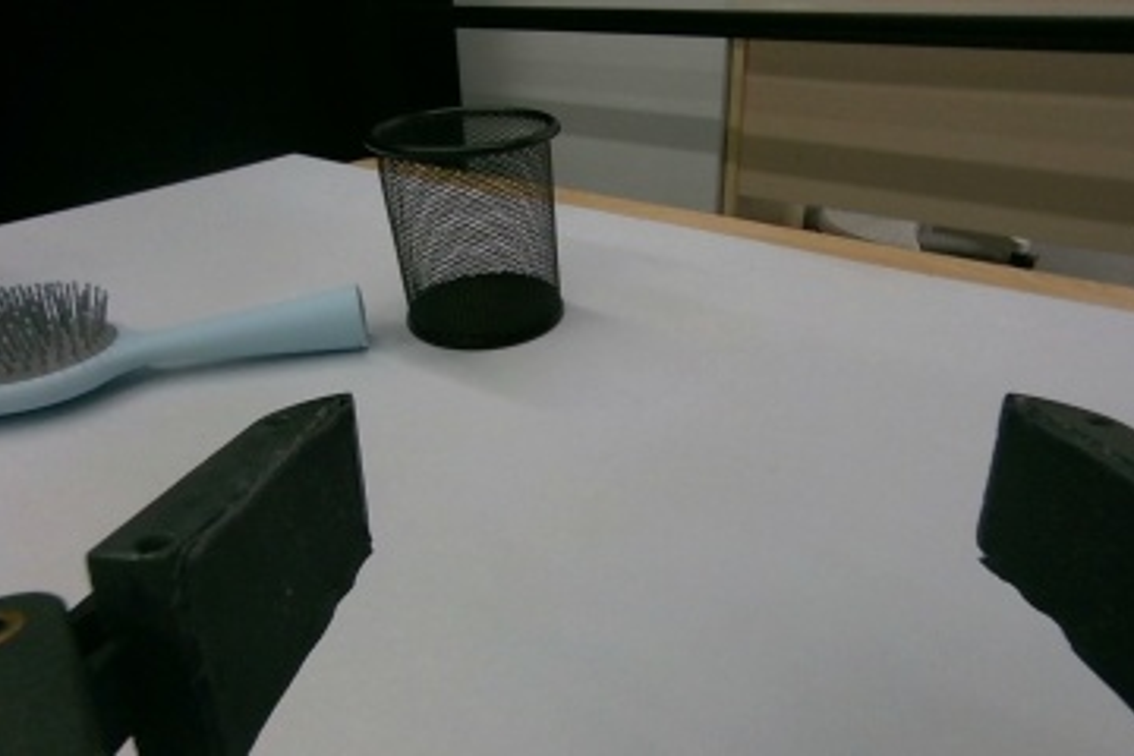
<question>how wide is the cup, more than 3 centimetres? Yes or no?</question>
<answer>Yes</answer>
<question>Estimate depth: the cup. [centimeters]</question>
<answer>28.7 centimetres</answer>
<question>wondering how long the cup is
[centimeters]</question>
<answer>12.4 centimetres</answer>
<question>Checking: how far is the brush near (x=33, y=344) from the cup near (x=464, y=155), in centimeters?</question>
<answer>20.2 centimetres</answer>
